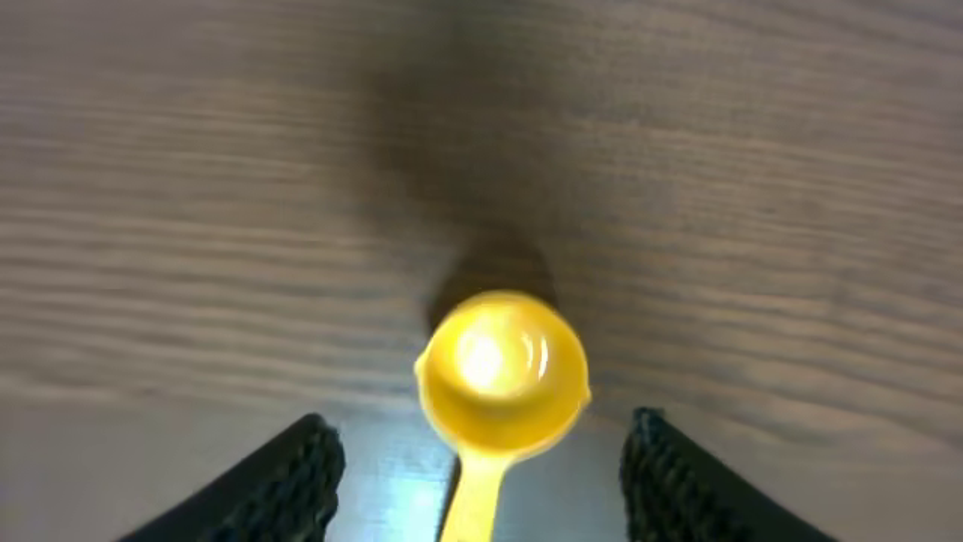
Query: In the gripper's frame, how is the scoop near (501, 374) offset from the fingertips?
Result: 0.3 inches right, 2.3 inches down and 3.8 inches forward.
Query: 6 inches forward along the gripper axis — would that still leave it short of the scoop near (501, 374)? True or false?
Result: False.
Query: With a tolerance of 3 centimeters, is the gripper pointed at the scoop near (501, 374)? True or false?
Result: False.
